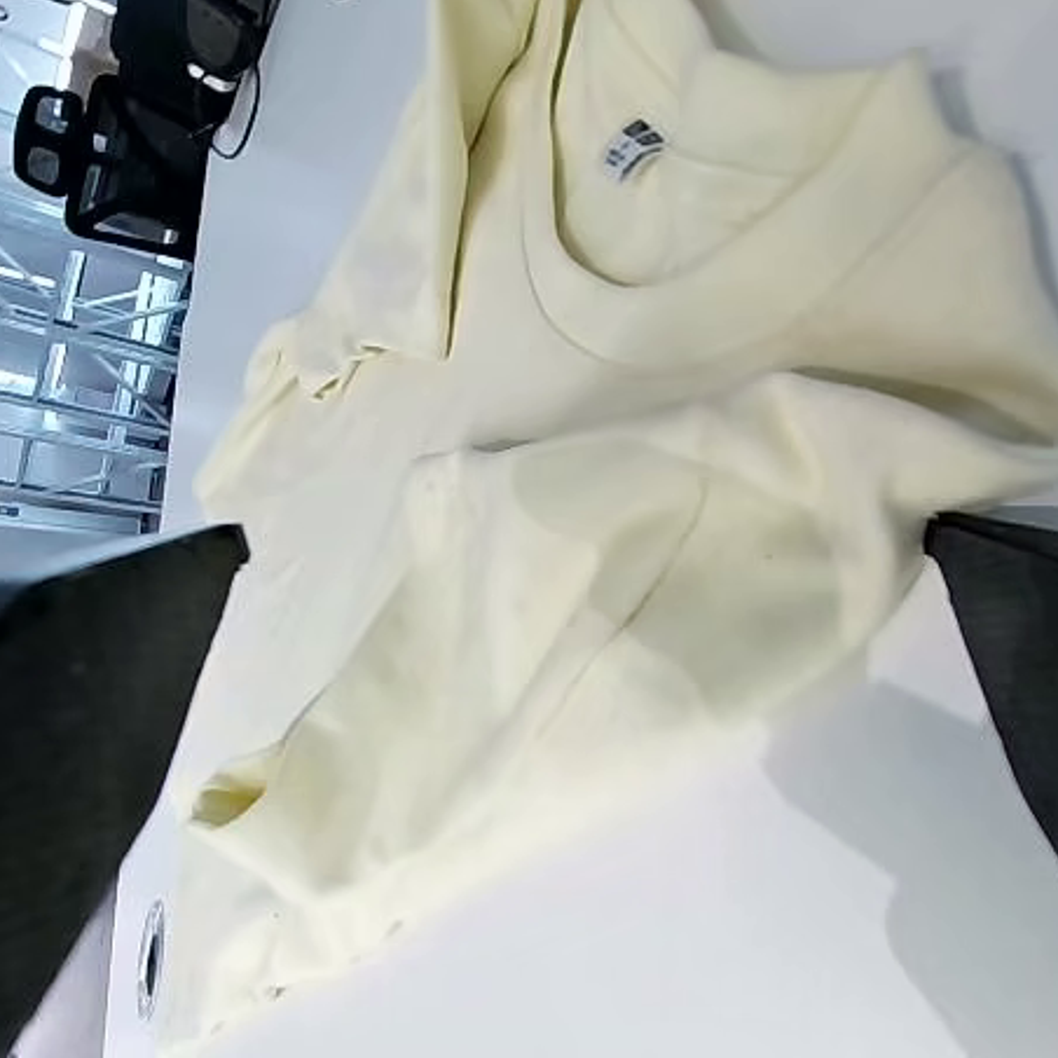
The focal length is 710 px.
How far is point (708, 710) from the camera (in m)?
0.116
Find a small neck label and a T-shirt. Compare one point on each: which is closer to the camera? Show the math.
Small neck label: at (637, 143), depth: about 16.5 cm
T-shirt: at (752, 326), depth: about 12.7 cm
Comparison: 12.7 < 16.5
Closer: T-shirt
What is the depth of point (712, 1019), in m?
0.117
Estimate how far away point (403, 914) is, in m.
0.166
